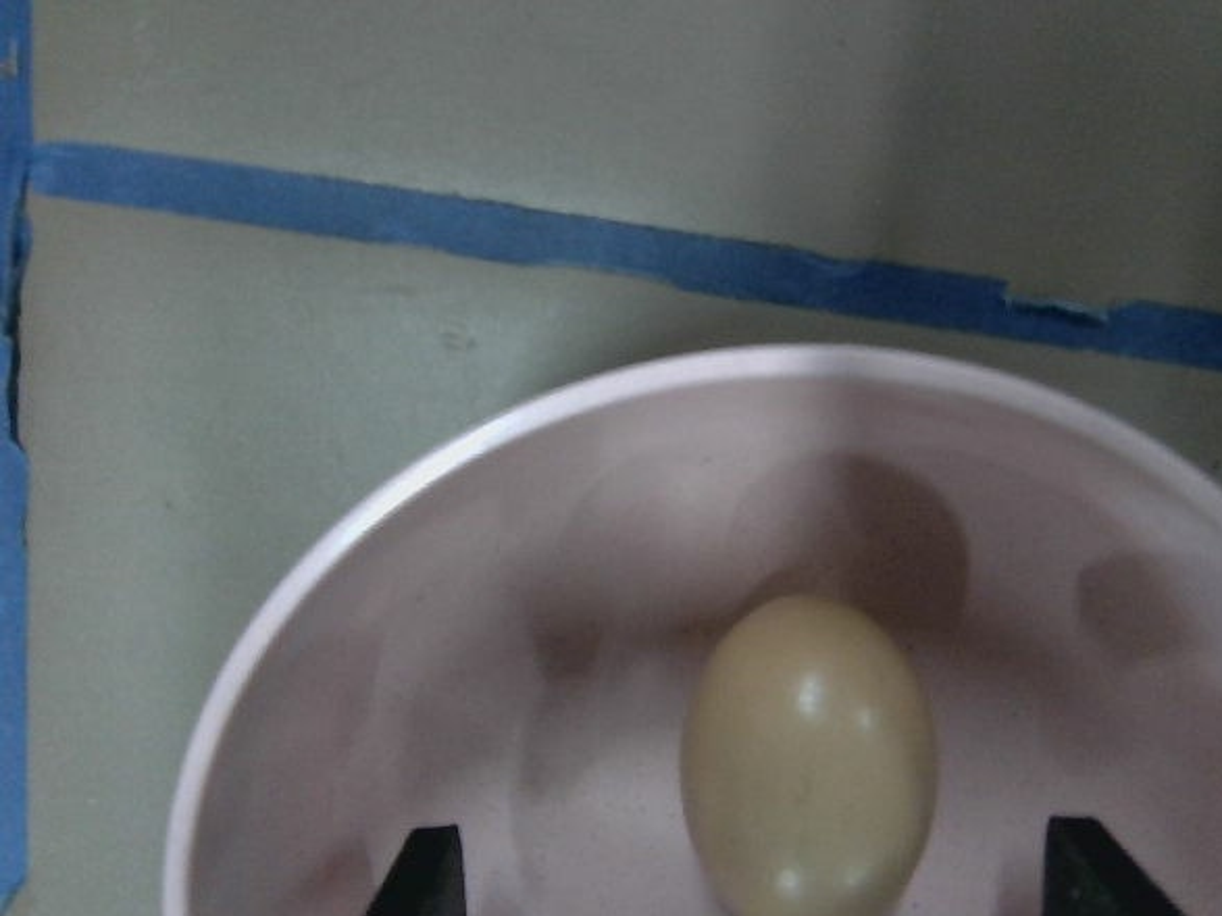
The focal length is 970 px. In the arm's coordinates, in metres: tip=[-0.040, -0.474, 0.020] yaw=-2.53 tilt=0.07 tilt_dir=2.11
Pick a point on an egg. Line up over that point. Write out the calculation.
Egg: pixel (810, 773)
Going straight down, the gripper lands at: (746, 849)
Error right in the image ≈ 0.008 m
Error up in the image ≈ 0.019 m
Image right, in the arm's axes = (cos(yaw), sin(yaw)) = (cos(-2.53), sin(-2.53)) = (-0.819, -0.574)
Image up, in the arm's axes = (-sin(yaw), cos(yaw)) = (0.574, -0.819)
Move = error right × image right + error up × image up = 0.008 × (-0.819, -0.574) + 0.019 × (0.574, -0.819) = (0.004, -0.020) m
New position = tip + move = (-0.040, -0.474) + (0.004, -0.020) = (-0.036, -0.494) m
Distance to move = √(0.004² + (-0.020)²) = 0.02040 m
Lined up before the move (within 0.02 m)? 0.02040 ≥ 0.02, so no
